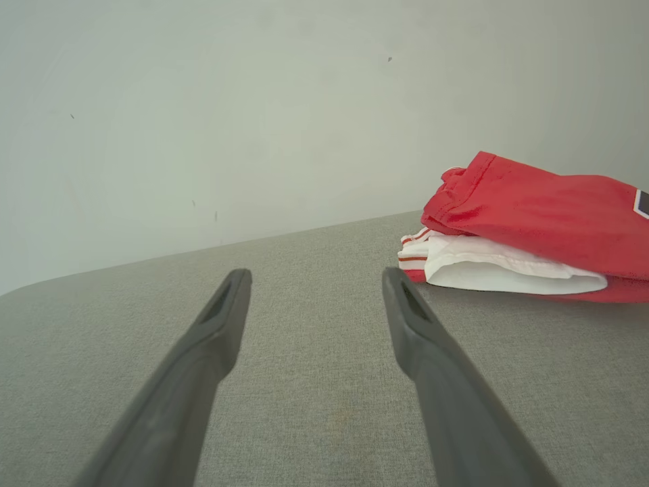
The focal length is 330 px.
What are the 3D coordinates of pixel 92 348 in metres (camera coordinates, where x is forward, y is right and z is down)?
(0.357, -0.257, 0.116)

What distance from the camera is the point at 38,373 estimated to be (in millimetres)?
341

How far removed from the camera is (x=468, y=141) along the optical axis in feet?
1.90

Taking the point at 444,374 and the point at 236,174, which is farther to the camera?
the point at 236,174

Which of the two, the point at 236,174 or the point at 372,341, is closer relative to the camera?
the point at 372,341

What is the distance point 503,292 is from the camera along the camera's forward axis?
283 millimetres

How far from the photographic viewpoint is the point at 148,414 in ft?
0.20

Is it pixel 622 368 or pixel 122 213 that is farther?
pixel 122 213

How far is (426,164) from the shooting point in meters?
0.60

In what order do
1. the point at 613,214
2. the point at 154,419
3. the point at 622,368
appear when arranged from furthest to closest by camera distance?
the point at 613,214
the point at 622,368
the point at 154,419

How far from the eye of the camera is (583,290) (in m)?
0.23

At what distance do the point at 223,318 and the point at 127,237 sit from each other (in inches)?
27.34

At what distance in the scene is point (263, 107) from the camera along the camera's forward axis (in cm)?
58.0

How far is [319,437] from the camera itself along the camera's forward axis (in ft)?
0.68

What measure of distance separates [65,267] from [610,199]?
0.90 metres

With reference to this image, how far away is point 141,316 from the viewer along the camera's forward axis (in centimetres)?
39.4

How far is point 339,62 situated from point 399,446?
0.55 meters

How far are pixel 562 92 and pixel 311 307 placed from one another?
543 millimetres

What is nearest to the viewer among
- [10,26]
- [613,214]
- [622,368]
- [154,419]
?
[154,419]

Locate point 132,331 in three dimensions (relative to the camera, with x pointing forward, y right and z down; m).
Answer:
(0.369, -0.218, 0.099)

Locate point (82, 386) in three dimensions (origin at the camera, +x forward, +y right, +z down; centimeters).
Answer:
(30.3, -23.1, 13.6)

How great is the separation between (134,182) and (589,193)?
0.68 metres

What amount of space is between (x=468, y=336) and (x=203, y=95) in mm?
552
